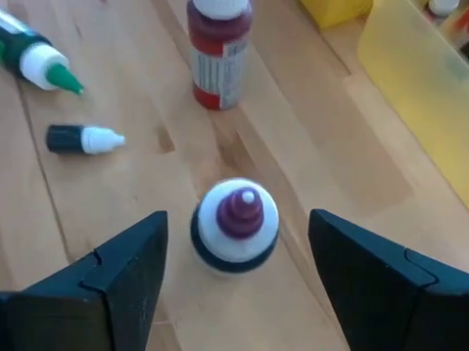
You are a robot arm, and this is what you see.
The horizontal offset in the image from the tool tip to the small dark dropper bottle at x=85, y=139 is 92mm left.
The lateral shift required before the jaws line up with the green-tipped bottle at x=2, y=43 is 148mm left.
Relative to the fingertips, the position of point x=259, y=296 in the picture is lower.
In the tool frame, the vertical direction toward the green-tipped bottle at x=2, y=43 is up.
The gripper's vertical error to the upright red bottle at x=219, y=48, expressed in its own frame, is 58mm up.
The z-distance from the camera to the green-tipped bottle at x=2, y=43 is 203mm.
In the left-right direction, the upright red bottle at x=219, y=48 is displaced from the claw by 8mm left.
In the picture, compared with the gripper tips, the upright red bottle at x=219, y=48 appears higher.
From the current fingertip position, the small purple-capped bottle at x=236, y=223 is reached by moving 4mm left, 6mm up and 9mm back.
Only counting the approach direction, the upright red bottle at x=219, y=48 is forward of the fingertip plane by 83mm.
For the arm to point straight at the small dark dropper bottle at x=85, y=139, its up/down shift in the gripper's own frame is 5mm up.
